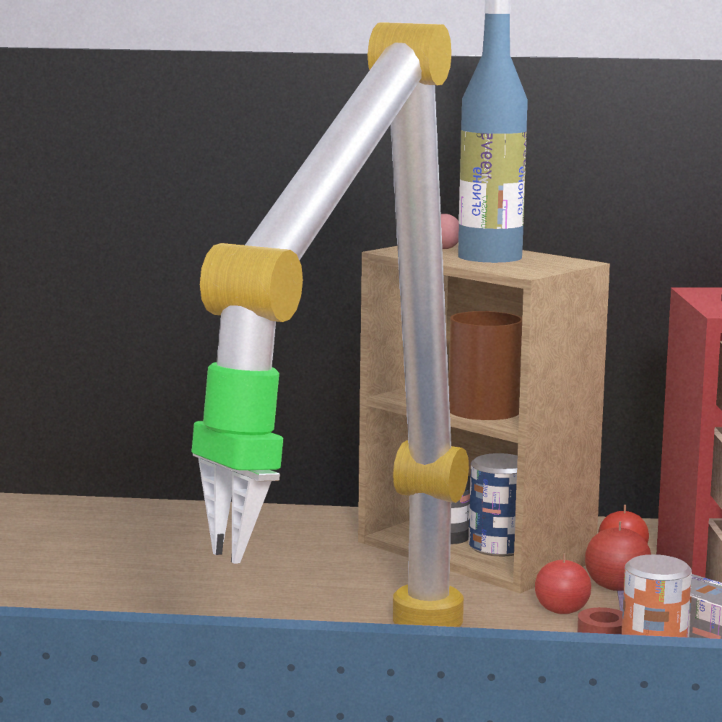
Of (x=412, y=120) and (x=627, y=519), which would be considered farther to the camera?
(x=627, y=519)

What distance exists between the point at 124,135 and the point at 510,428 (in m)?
0.748

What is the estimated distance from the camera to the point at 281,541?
7.020 feet

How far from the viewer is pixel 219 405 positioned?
1.392 meters

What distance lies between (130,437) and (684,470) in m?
0.865

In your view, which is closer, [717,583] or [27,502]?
[717,583]

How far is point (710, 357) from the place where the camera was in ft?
6.123

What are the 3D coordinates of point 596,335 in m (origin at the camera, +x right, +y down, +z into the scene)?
(0.275, -0.030, 2.004)

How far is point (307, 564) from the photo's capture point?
2060 mm

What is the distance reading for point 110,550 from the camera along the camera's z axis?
210.1cm

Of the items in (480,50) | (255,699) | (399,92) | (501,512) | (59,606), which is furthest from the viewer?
(480,50)

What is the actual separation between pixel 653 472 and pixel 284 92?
738 millimetres

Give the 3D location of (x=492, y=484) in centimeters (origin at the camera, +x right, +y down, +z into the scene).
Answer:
(15.6, 14.7, 204.4)

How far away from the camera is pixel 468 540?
2123 millimetres

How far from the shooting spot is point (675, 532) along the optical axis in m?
2.003

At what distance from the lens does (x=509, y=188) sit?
198.4 cm

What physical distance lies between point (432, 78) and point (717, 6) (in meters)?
2.707

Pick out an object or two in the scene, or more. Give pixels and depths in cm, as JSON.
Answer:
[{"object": "bottle", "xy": [493, 149], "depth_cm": 197.0}]
